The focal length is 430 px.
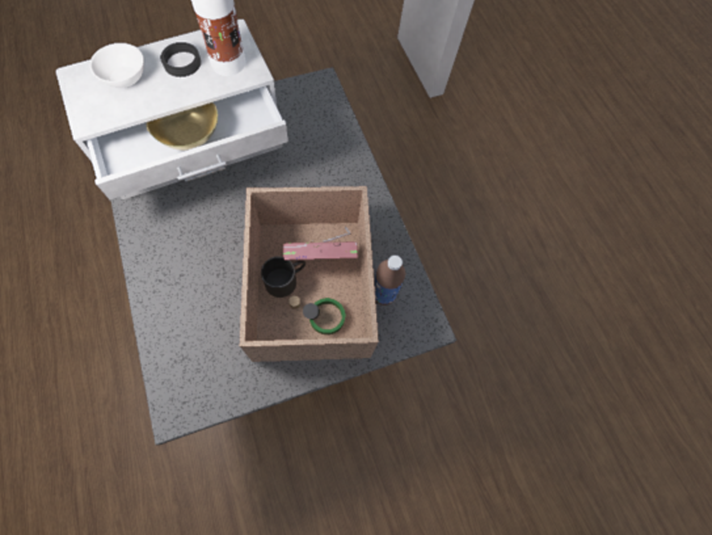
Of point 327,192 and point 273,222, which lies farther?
point 273,222

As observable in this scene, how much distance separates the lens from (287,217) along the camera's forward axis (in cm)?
119.4

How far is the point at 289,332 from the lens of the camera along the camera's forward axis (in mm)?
1106

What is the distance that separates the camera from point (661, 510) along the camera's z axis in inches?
61.56

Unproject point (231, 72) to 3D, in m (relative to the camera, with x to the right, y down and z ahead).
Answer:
(-0.314, -0.489, 1.094)

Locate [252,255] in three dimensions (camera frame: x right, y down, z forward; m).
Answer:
(-0.257, -0.030, 1.065)

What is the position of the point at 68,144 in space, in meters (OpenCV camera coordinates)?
(-1.363, -0.581, 2.016)

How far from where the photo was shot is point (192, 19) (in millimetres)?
2390

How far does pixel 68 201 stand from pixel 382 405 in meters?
1.635

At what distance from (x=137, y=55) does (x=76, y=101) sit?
0.185 metres

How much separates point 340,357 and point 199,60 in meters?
0.829

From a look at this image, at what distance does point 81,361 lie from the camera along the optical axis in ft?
5.338

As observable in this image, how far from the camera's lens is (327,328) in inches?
43.99

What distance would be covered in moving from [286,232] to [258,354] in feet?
1.231

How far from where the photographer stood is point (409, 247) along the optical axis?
123.1 centimetres

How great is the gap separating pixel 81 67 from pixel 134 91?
16.2 cm

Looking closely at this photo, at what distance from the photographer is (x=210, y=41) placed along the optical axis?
1013 mm

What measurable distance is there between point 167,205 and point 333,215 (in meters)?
0.486

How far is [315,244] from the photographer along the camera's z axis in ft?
3.487

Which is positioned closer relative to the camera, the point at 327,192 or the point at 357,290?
the point at 327,192
